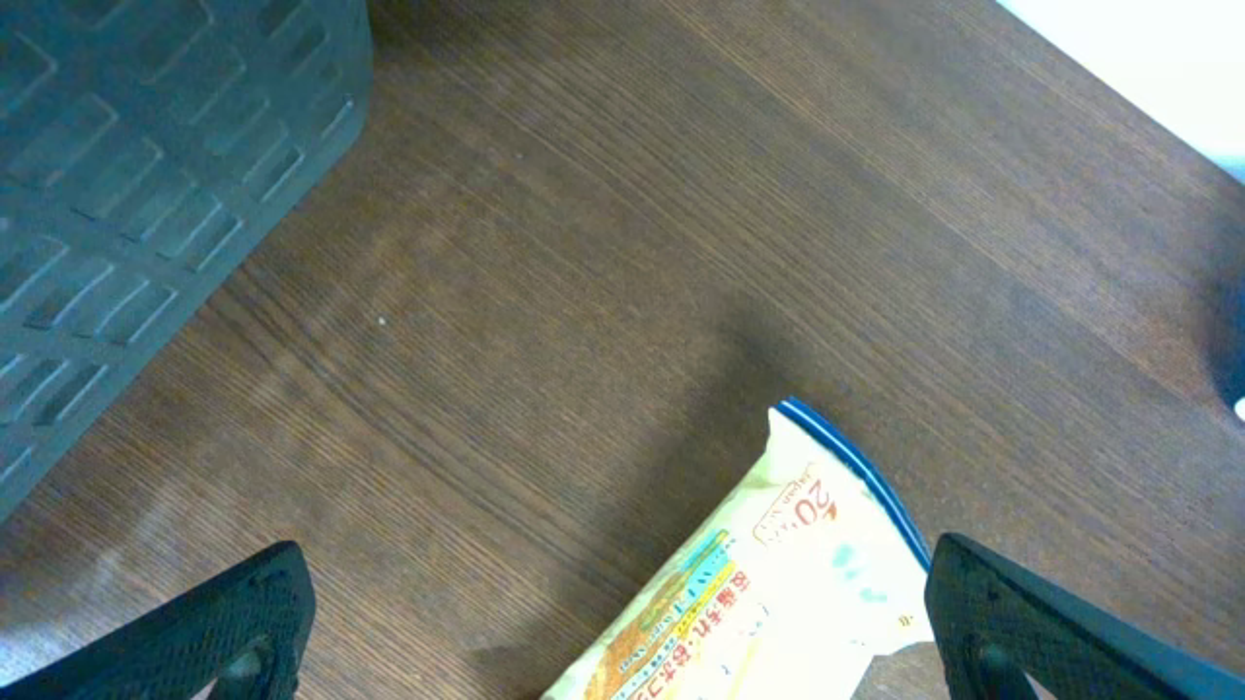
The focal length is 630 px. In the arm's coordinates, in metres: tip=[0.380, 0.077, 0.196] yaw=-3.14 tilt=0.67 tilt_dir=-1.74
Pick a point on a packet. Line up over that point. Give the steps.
Packet: at (763, 619)
Going straight down, the gripper lands at: (560, 511)
Error right in the picture ≈ 0.085 m
Error up in the picture ≈ -0.042 m
Picture right, in the arm's axes = (cos(yaw), sin(yaw)) = (cos(-3.14), sin(-3.14)) = (-1.000, -0.002)
Picture up, in the arm's axes = (-sin(yaw), cos(yaw)) = (0.002, -1.000)
Move = error right × picture right + error up × picture up = 0.085 × (-1.000, -0.002) + (-0.042) × (0.002, -1.000) = (-0.085, 0.042) m
Goal = tip + move = (0.380, 0.077) + (-0.085, 0.042) = (0.295, 0.119) m
Length of the move = √((-0.085)² + 0.042²) = 0.095 m
Already lined up (within 0.02 m)? 0.095 ≥ 0.02, so no
